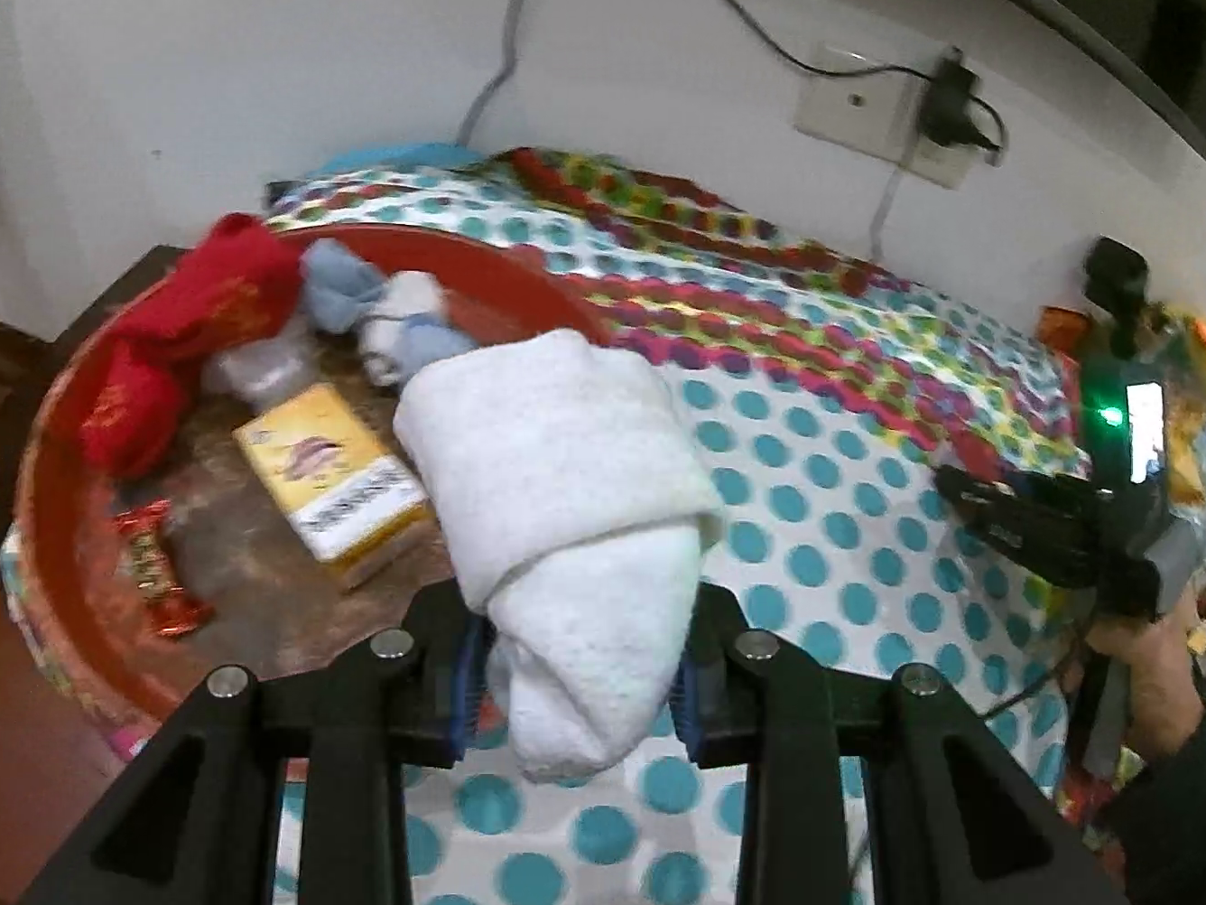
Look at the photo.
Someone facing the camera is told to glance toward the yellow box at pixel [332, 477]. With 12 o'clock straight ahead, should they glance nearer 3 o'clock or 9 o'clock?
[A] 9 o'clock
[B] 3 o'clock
B
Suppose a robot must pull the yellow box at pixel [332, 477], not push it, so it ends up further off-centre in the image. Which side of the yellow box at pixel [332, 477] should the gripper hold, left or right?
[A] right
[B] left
B
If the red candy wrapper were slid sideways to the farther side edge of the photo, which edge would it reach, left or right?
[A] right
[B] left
A
